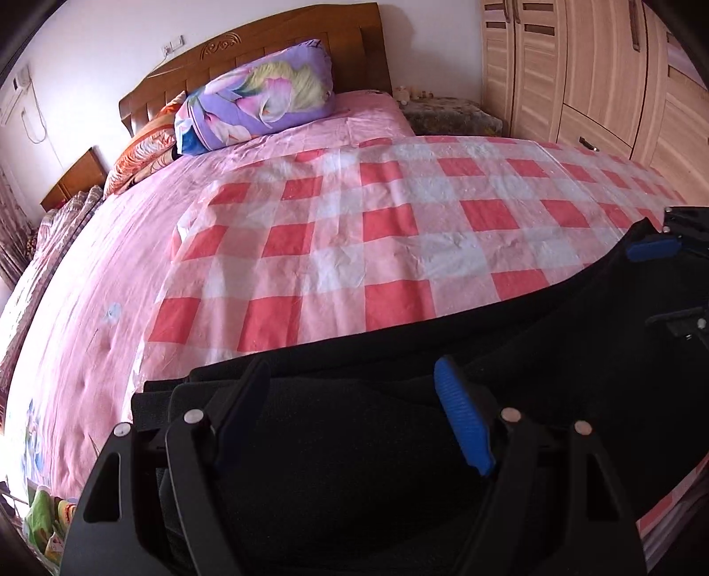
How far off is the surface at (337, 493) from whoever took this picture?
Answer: 12.3 centimetres.
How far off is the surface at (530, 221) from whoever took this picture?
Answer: 26.2 centimetres.
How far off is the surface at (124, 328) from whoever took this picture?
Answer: 39.7 centimetres.
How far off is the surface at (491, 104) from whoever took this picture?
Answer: 122.9 centimetres.
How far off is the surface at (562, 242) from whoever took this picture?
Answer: 23.6 centimetres.
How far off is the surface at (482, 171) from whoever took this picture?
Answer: 33.3 centimetres.
